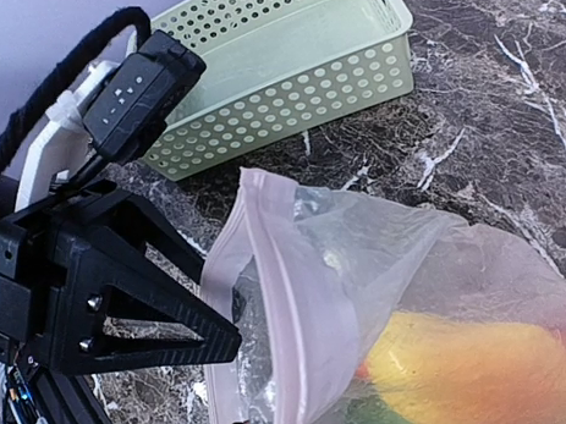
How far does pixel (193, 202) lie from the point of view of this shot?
41.9 centimetres

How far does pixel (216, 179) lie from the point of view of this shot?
42.1 centimetres

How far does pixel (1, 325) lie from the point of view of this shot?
13.1 centimetres

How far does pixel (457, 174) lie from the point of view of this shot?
32.3 centimetres

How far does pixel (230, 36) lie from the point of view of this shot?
50.1 centimetres

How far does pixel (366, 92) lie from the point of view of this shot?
36.0 centimetres

